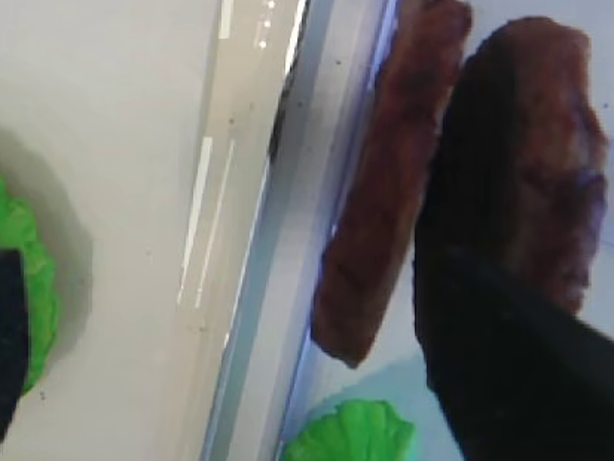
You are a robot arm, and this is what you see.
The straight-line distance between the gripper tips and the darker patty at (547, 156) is 6cm.
